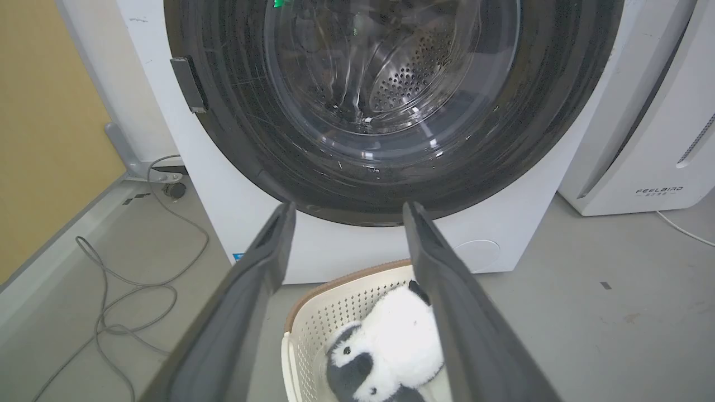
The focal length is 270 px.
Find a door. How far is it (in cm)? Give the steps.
Position in the image: (234, 139)
Edge pixels: (196, 113), (579, 113)
Size in pixels = 579 - 196 = 383 px
True size ≈ 47.4 cm
Depth = focal length × true size / size in pixels = 270 × 47.4 / 383 = 33.4 cm
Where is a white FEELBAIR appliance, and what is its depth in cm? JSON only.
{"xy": [642, 139], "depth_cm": 58.3}
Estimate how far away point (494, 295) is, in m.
0.593
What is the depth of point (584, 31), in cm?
28.0
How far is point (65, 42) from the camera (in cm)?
69.6
